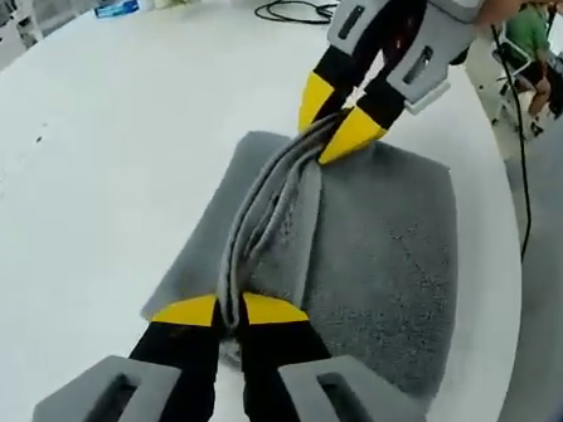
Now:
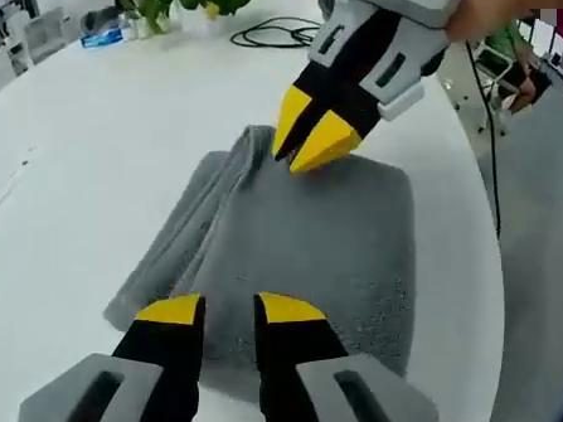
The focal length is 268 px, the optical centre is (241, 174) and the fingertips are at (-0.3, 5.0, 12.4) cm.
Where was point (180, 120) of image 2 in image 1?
[209, 96]
